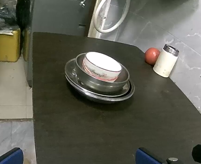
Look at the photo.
Q1. How far from point (4,27) is the white bowl at (102,66)? Give it in m. Tell me briefly.
A1. Close to 1.555 metres.

Q2. Between the white bowl at (102,66) and point (19,37), which is further from where the shot was taken? Answer in a sentence.
A2. Point (19,37) is further.

Q3. How much more distant from the viewpoint is point (11,121) than the steel bowl at (100,83)? Give it in m. Tell me briefly.
A3. by 0.778 metres

Q4. So how far away from us is point (191,25) in this picture? Give it in m. Answer in a sentence.
A4. That's 0.533 metres.

Q5. Tell me how far it is between the steel bowl at (100,83) and point (35,131). Give it in m. Tell me briefly.
A5. Approximately 0.162 metres.

Q6. distance camera point (66,28)
Give it in m. Tell me briefly.
A6. Somewhere near 1.277 metres.

